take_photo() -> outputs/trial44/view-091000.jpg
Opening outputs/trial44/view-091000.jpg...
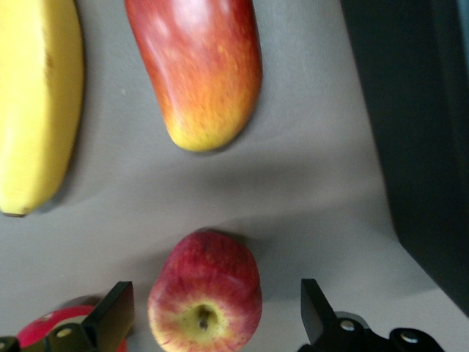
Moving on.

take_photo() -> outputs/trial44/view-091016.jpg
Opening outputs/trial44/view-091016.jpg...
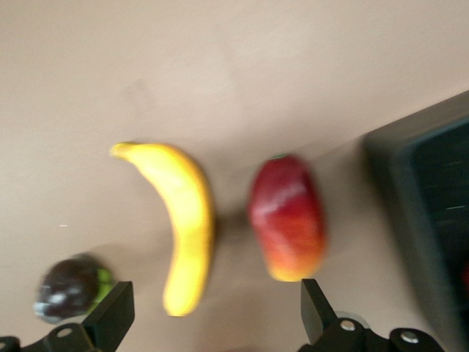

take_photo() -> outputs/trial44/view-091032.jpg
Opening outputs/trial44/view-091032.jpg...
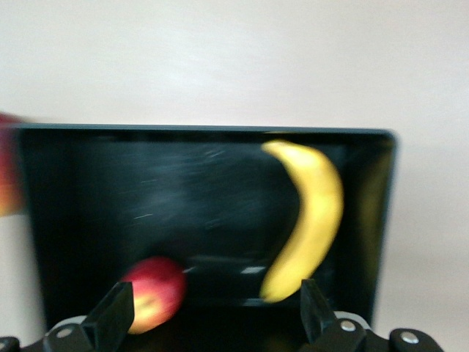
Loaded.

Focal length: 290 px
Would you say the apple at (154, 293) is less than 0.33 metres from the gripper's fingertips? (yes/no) Yes.
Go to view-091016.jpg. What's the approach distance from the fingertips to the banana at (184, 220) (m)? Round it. Roughly 0.10 metres.
